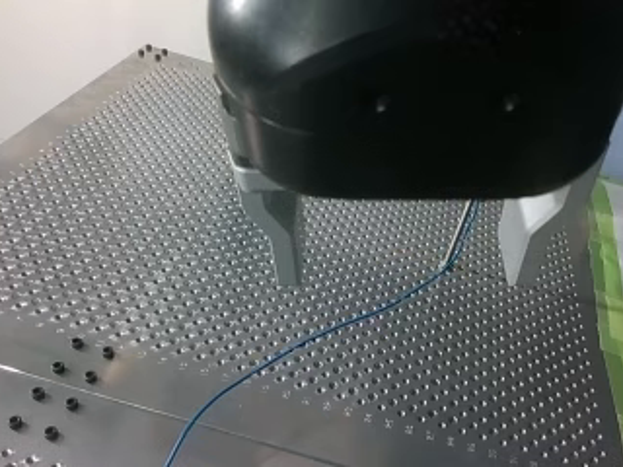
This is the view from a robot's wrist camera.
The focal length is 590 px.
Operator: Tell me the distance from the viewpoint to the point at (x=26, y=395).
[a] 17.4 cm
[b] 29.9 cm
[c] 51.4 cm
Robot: [c] 51.4 cm
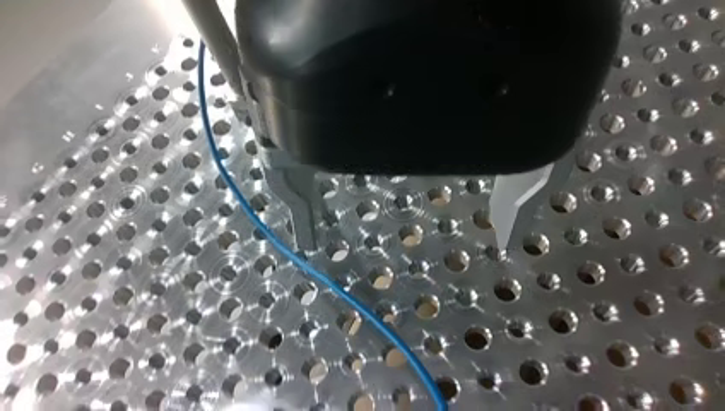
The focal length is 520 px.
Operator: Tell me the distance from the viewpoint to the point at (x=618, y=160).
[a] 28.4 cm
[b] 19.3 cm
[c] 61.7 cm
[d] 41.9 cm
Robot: [b] 19.3 cm
